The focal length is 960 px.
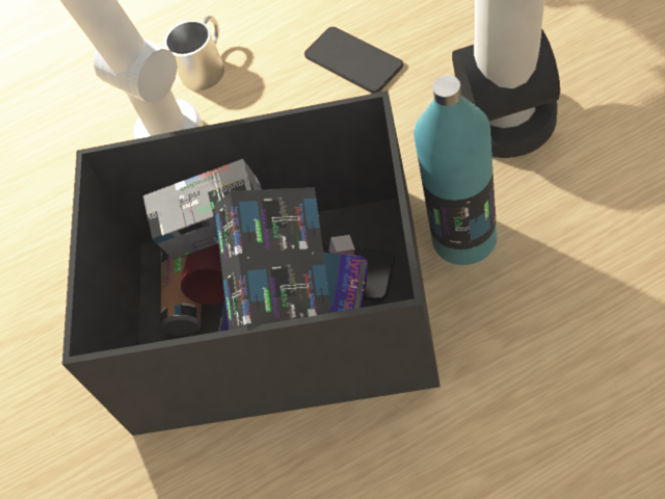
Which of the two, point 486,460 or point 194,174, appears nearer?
point 486,460

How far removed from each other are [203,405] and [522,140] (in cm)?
56.2

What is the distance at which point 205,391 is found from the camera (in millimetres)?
1147

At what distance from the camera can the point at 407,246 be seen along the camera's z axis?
3.459 feet

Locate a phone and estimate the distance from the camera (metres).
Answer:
(353, 59), 1.498 metres

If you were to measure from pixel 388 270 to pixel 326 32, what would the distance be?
46.0 cm

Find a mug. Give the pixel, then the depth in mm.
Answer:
(202, 61), 1485 mm

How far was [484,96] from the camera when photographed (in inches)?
49.88

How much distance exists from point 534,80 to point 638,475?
515 mm

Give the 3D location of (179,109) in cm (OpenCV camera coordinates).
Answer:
(-22.9, -20.8, 143.6)

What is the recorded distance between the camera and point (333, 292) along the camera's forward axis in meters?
1.19

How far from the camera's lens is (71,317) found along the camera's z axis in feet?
3.56

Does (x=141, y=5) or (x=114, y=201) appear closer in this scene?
(x=114, y=201)

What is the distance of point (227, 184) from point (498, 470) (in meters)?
0.47

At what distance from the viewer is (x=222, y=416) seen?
1213mm

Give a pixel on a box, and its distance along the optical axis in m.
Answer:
(271, 256), 1.062 m

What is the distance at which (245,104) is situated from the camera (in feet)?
4.93

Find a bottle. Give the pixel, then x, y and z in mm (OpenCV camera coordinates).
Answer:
(456, 175), at (143, -86, 1110)

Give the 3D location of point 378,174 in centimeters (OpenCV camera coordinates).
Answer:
(6.3, -10.2, 130.4)

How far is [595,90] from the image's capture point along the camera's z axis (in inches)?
54.86
